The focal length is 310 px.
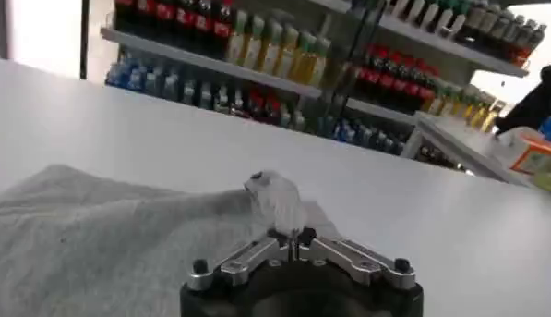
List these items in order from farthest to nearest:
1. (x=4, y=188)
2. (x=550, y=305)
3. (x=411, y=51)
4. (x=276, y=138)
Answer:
(x=411, y=51) > (x=276, y=138) > (x=550, y=305) > (x=4, y=188)

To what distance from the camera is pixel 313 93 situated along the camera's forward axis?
4.349 feet

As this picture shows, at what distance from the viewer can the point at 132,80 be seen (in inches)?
47.18

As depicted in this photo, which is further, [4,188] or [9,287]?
[4,188]

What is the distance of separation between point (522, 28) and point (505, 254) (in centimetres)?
149.0

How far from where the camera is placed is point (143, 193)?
28.9 cm

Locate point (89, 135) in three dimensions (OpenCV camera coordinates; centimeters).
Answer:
(-21.7, -2.7, 35.0)

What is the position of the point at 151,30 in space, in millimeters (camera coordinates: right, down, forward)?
(-476, -490, 1161)

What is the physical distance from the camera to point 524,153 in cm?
89.1

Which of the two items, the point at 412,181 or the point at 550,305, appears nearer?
the point at 550,305

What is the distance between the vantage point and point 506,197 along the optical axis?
62.8cm

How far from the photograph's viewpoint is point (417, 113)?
1.272 m

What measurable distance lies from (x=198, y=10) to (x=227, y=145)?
918 millimetres

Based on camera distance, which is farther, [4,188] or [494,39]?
[494,39]

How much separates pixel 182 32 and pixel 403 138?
1190 millimetres

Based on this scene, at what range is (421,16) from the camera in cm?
132.0

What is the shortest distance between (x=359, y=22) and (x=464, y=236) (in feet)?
3.123

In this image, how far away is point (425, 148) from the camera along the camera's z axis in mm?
1576

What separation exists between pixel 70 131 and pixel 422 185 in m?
0.538

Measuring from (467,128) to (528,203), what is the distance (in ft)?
2.285

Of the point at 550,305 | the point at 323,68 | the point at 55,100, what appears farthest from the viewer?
the point at 323,68

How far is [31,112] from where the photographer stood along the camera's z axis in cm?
35.5

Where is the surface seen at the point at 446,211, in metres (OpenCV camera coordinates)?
(0.266, 0.082, 0.474)
